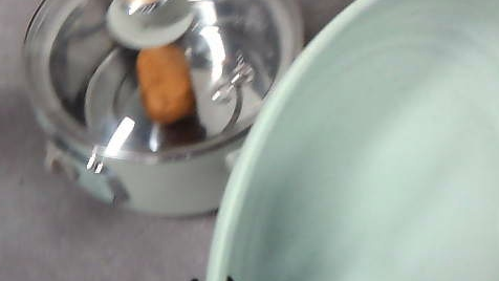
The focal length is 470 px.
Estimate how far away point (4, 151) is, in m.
0.530
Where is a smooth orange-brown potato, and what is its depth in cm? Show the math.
Pixel: (165, 82)
Edges: (141, 89), (190, 80)
Size in pixels = sqrt((190 - 141)**2 + (89 - 80)**2) = 50 px
Physical size ~ 4.7 cm
Depth = focal length * physical size / size in pixels = 470 * 4.7 / 50 = 44.2 cm
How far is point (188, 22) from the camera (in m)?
0.380
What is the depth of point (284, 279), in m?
0.148
